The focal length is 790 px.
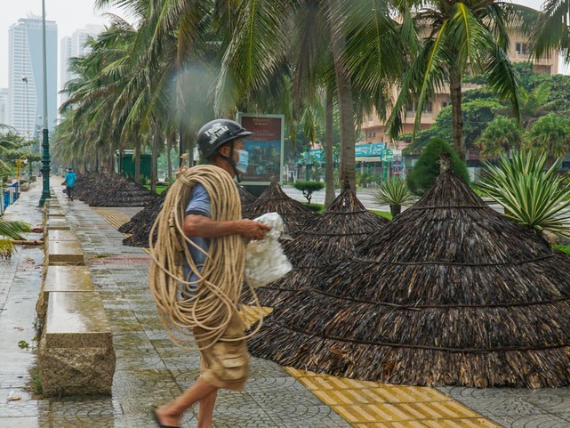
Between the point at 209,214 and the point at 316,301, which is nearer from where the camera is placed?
the point at 209,214

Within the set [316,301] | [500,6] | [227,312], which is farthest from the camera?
[500,6]

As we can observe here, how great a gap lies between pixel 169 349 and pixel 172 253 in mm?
3035

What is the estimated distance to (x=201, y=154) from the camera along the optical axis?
4614 millimetres

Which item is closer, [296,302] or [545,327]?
[545,327]

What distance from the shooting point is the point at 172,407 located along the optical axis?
4.25 meters

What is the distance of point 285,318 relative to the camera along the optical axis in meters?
7.23

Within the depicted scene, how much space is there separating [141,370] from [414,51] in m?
12.2

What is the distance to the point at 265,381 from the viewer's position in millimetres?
6080

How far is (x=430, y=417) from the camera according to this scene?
514 centimetres

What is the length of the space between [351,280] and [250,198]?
7.40 metres

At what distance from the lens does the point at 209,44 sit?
23473mm

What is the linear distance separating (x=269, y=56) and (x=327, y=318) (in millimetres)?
7108

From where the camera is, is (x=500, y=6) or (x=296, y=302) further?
(x=500, y=6)

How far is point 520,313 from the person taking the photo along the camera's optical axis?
624cm

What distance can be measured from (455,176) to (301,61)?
9362mm

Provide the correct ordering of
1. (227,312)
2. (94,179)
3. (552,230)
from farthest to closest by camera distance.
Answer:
(94,179), (552,230), (227,312)

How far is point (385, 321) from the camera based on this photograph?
641cm

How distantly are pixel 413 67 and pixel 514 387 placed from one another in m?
13.4

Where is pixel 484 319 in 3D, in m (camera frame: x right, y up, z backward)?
(1.57, -0.83, -6.16)

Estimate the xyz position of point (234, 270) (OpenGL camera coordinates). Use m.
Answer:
(-0.28, -0.31, -4.31)

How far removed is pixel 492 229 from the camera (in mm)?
6944

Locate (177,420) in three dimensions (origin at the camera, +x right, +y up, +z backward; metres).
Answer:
(-0.58, -1.12, -4.25)
